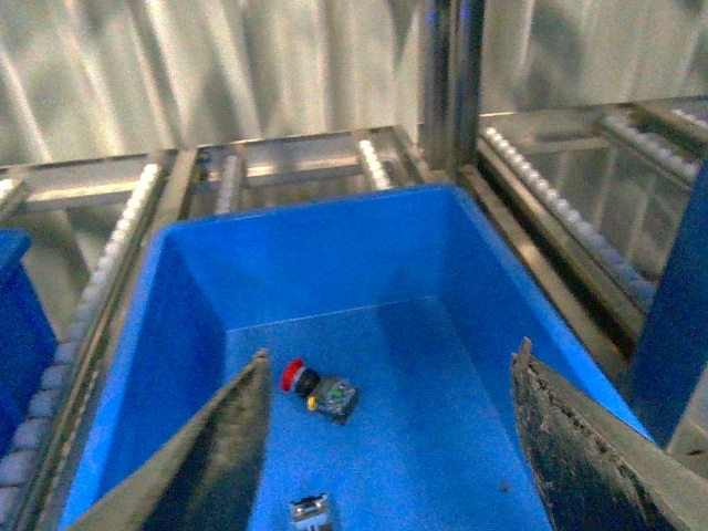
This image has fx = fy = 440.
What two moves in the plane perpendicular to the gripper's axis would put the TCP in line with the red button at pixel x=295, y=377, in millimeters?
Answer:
left by 71 mm / down by 265 mm
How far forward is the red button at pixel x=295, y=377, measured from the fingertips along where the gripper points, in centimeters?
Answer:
27.5 cm
